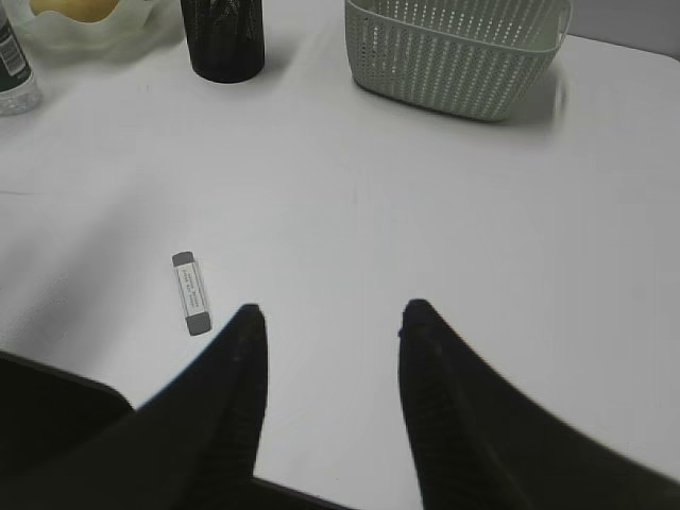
Question: How much reach is still needed along the approach axis to get level with the eraser at (190,294)? Report lengths in cm. Leave out the unit.
Answer: 21.9

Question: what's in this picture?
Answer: A white tabletop with a small grey stick-like item with dark ends lying on it, a grey woven-look basket, a black cylindrical container, part of a bottle and something yellow in a pale bowl along the back, and dark gripper fingers in the foreground.

Question: Identify whether the eraser at (190,294) is left or right of the gripper in the image.
Answer: left

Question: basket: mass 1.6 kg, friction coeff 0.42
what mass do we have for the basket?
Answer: 1.6 kg

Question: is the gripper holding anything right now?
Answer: No, it's empty.

